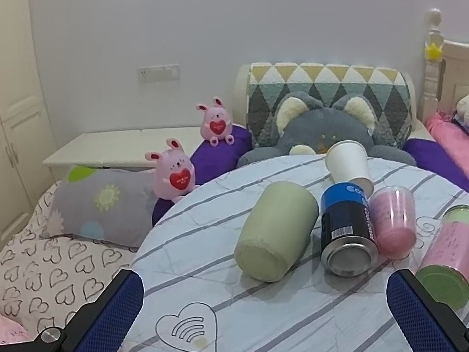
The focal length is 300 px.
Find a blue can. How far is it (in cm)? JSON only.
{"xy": [350, 253], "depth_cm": 29.3}
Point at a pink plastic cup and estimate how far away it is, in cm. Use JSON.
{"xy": [393, 205], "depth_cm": 33.2}
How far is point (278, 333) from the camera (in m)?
0.254
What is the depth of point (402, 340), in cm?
23.2
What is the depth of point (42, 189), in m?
1.549
